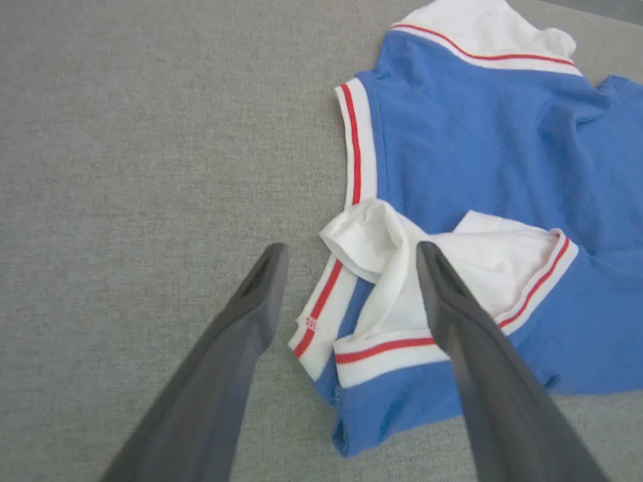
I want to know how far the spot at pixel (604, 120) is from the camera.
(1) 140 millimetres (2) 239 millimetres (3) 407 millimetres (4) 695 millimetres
2

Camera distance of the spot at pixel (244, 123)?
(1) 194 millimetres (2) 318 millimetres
1

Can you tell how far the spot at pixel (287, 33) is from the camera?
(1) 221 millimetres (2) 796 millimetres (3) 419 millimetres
1

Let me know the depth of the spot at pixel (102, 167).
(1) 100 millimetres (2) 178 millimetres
2

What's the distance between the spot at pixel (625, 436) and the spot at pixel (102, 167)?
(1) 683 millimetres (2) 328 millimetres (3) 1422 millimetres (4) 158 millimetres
2

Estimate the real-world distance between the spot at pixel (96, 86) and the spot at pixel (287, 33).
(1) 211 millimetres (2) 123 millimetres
2

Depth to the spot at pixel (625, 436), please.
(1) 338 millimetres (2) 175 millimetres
2

